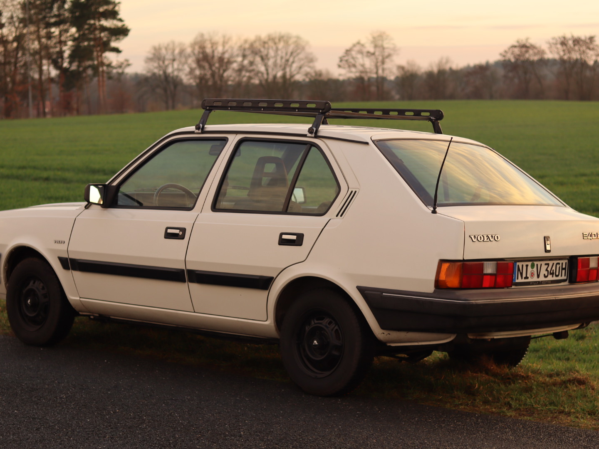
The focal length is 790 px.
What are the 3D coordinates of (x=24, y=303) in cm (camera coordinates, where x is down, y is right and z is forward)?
(64, -222, 639)

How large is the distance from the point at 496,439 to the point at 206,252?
222cm

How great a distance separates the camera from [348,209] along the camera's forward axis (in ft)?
15.7

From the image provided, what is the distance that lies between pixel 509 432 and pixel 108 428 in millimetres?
2168

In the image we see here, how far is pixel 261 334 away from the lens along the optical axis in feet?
17.2

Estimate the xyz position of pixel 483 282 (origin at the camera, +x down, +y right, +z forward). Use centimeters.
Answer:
(32, 101, 438)

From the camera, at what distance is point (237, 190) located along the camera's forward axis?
5.39 m

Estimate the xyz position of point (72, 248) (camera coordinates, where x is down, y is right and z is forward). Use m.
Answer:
(0.18, -1.74, 6.04)

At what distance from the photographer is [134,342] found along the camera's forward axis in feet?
21.5

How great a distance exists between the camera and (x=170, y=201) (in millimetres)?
5744

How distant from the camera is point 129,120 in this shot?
68838mm

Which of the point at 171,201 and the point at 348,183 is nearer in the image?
the point at 348,183

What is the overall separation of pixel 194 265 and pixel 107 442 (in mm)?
1537

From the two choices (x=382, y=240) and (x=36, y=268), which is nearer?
(x=382, y=240)

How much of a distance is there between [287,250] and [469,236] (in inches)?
46.6

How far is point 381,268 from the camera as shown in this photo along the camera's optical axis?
14.9 ft

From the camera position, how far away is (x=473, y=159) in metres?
5.32

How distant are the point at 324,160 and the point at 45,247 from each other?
2.50 meters

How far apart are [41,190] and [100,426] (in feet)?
60.1

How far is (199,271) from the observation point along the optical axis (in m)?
5.32

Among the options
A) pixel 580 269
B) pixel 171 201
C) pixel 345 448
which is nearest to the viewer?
pixel 345 448

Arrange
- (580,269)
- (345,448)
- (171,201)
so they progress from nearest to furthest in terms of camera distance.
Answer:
1. (345,448)
2. (580,269)
3. (171,201)

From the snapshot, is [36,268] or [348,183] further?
[36,268]
